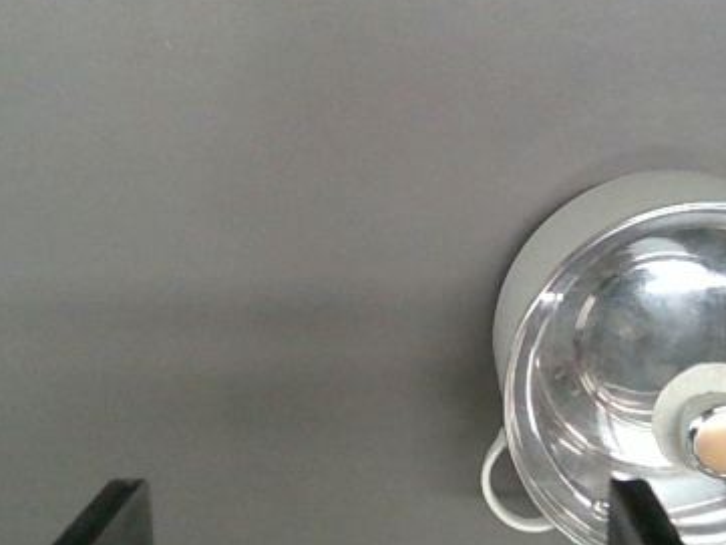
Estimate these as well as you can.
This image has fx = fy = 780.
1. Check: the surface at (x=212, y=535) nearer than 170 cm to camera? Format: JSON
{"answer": true}
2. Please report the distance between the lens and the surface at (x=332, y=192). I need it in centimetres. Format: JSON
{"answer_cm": 60.0}
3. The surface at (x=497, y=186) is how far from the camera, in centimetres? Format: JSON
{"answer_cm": 58.3}
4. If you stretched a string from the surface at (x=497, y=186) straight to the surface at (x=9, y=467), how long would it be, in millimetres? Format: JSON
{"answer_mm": 481}
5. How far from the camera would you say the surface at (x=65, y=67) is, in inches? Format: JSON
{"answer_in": 23.7}
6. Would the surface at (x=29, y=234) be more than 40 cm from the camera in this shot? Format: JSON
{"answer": true}
